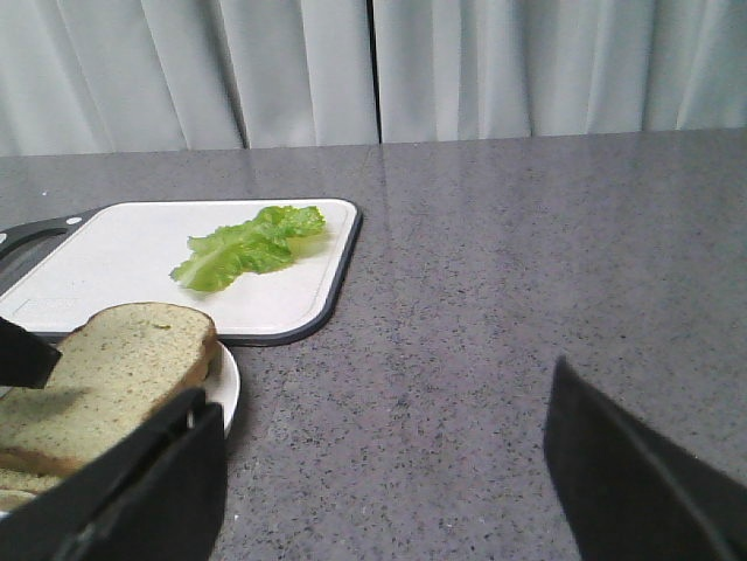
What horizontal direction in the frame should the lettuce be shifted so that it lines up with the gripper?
right
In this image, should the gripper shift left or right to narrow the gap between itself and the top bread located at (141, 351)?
left
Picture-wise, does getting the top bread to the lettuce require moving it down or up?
up
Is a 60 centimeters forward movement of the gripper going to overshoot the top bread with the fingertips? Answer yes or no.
yes
